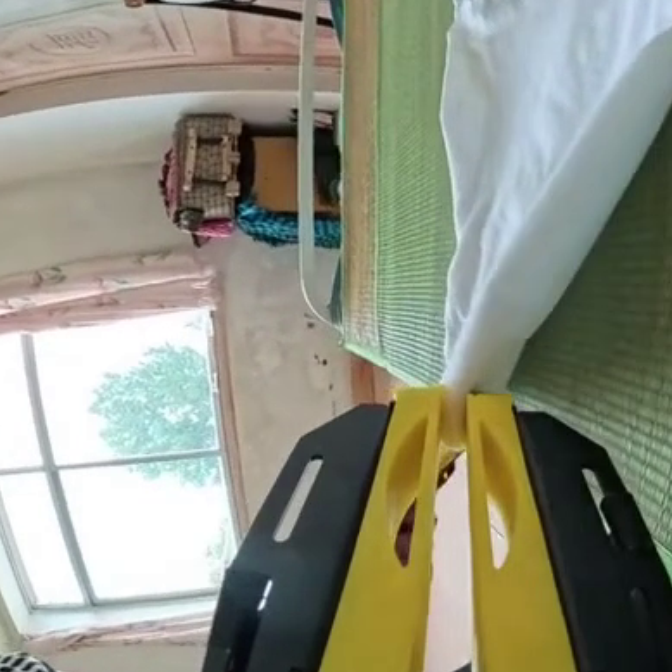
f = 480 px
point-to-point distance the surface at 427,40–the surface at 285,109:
205 cm
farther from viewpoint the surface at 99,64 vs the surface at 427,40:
the surface at 99,64
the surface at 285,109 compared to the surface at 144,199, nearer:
the surface at 285,109
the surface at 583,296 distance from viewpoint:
28 cm
